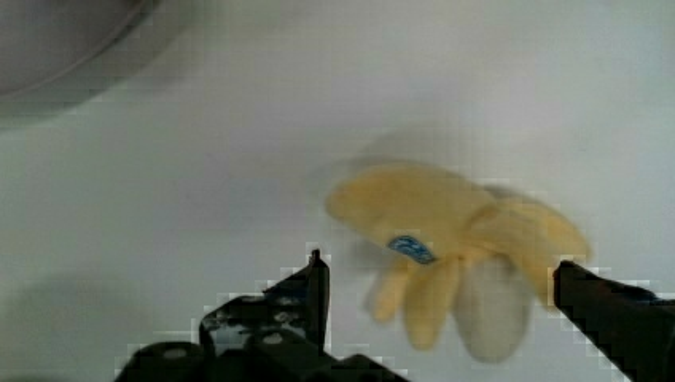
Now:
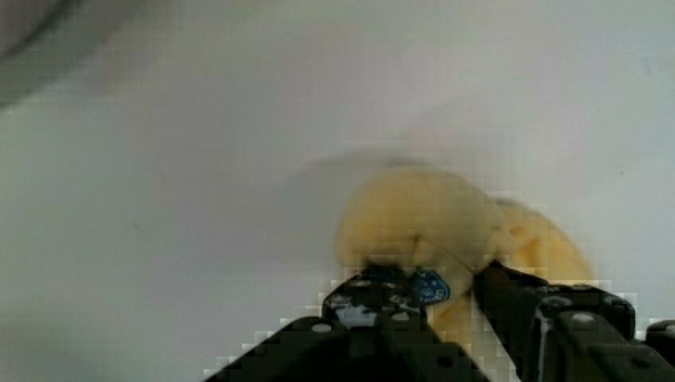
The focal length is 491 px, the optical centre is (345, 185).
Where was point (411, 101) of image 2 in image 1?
[383, 141]
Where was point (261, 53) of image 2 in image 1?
[265, 105]
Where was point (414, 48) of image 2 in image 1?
[385, 99]
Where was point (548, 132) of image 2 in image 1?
[491, 164]
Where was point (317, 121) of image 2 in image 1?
[309, 158]
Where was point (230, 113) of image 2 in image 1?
[240, 152]
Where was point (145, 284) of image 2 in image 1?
[176, 288]
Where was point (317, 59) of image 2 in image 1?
[309, 109]
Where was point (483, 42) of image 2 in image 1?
[439, 93]
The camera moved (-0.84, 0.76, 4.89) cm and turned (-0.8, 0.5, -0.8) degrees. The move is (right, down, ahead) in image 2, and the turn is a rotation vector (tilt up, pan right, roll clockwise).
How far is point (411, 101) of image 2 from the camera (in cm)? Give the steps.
Same point in image 1: (383, 141)
Lens distortion: small
Corrected for the turn = (383, 141) rotated by (0.8, -0.5, 0.8) degrees = (379, 135)
Parallax in y = 135 - 101 = 34 px
Pixels from centre = 135 - 185 = -50 px
Depth = (focal length * move down - pixels from centre * move ahead) / parallax = (491 * 0.76 - (-50) * 4.89) / 34 = (373.16 - (-244.5)) / 34 = 617.66 / 34 = 18.2 cm
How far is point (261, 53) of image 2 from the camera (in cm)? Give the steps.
Same point in image 1: (265, 105)
Lens distortion: small
Corrected for the turn = (265, 105) rotated by (0.8, -0.5, 0.8) degrees = (262, 97)
Parallax in y = 97 - 53 = 44 px
Pixels from centre = 97 - 185 = -88 px
Depth = (focal length * move down - pixels from centre * move ahead) / parallax = (491 * 0.76 - (-88) * 4.89) / 44 = (373.16 - (-430.32)) / 44 = 803.48 / 44 = 18.3 cm
